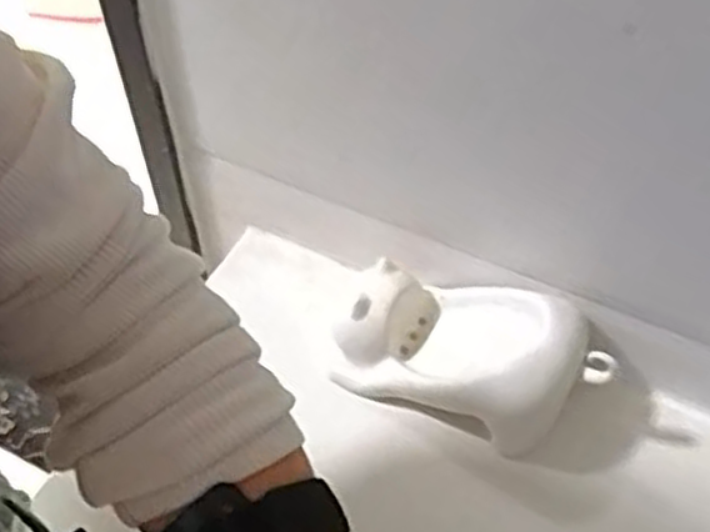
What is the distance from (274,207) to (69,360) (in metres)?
0.285

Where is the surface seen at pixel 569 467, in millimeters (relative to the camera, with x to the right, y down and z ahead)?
(118, 111, 511)

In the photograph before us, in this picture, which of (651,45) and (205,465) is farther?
(651,45)

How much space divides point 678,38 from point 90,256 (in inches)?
9.78

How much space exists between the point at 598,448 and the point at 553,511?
4.6cm

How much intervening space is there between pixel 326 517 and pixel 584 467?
225 millimetres

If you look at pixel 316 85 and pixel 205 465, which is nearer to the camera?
pixel 205 465

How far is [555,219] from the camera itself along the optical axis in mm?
472

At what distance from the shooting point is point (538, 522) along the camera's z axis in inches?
19.35

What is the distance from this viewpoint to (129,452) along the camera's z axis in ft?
1.064

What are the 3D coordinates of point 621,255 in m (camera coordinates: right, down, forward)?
(0.134, -0.005, 0.469)

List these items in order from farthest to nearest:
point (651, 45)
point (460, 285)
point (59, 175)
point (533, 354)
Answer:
point (460, 285) > point (533, 354) > point (651, 45) > point (59, 175)

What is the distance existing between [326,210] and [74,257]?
0.285m

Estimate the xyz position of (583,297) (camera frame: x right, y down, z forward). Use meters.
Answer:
(0.126, 0.018, 0.514)

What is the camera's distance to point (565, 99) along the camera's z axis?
422mm

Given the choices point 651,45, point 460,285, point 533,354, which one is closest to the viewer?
point 651,45

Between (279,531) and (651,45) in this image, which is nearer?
(279,531)

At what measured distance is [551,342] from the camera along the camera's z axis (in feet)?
1.570

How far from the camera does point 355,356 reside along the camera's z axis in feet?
1.741

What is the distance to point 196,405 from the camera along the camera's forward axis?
32.2 centimetres

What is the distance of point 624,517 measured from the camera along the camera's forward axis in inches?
19.40

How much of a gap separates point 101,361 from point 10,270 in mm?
53

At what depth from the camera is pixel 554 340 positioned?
47.9 centimetres
